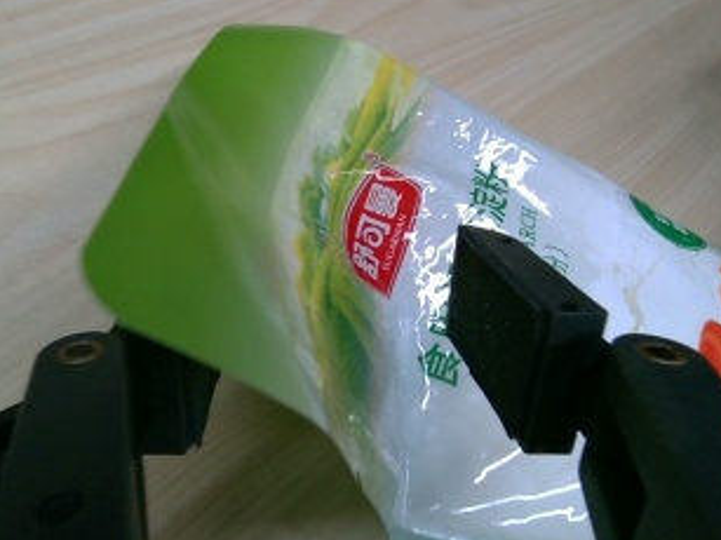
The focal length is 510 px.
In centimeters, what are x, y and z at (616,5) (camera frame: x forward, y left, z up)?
(29.7, -14.2, 14.8)

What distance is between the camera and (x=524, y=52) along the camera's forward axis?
0.244m

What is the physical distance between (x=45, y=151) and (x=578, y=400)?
14.1 cm

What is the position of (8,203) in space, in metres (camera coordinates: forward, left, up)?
(0.124, 0.092, 0.018)

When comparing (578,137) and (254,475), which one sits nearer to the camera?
(254,475)

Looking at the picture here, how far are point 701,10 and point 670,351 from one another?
14.01 inches

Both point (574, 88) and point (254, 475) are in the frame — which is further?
point (574, 88)

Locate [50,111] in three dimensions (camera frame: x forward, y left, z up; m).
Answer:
(0.137, 0.089, 0.046)

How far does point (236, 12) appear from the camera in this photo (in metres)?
0.179

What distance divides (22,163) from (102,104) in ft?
0.097

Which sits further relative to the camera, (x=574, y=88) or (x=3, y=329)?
(x=574, y=88)

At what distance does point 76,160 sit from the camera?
0.135m

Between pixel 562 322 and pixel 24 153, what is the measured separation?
138 mm

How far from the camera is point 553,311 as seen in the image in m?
0.078

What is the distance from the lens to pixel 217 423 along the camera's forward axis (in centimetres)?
12.8

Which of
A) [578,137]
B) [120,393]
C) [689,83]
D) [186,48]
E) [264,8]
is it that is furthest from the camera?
[689,83]

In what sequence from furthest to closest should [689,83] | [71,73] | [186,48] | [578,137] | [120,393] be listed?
[689,83]
[578,137]
[186,48]
[71,73]
[120,393]

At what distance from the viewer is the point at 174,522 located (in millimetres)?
117

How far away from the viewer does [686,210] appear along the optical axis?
254 millimetres

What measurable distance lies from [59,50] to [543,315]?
6.05 inches

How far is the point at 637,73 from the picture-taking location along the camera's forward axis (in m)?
0.281

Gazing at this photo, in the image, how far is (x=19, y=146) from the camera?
130mm

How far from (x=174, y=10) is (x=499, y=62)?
141 mm
